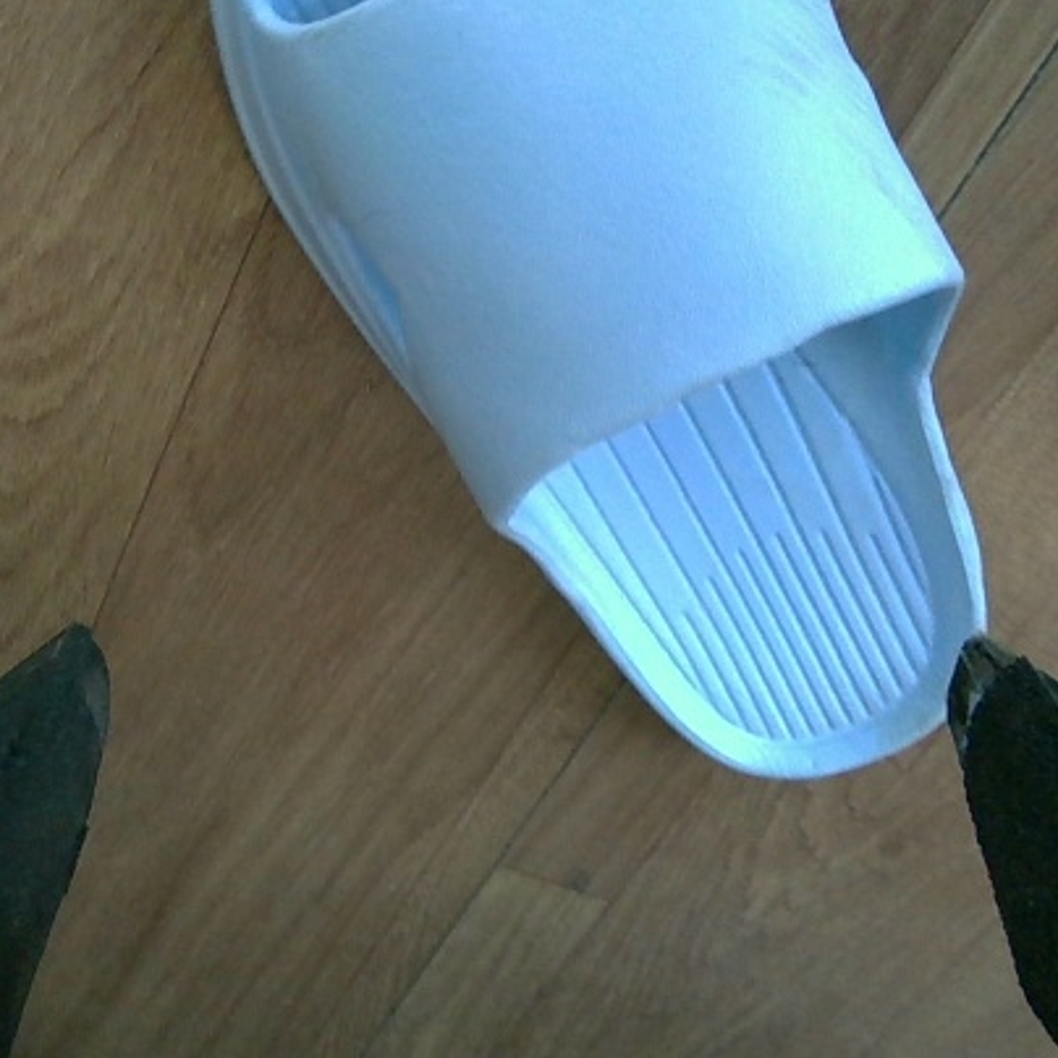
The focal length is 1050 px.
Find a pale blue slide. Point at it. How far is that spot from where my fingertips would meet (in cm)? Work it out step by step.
Where the fingertips would meet: at (519, 665), depth ≈ 10.2 cm
Pale blue slide: at (587, 142), depth ≈ 14.7 cm
Forward = object depth − fingertip depth = 14.7 − 10.2 = 4.5 cm
Right of the fingertips ≈ 1.4 cm
Down from the fingertips ≈ -6.4 cm
Total distance = √(forward² + right² + down²) = √(4.5² + 1.4² + (-6.4)²) = 7.9 cm
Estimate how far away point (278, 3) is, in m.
0.169
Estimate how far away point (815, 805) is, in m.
0.276
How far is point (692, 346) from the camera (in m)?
0.147
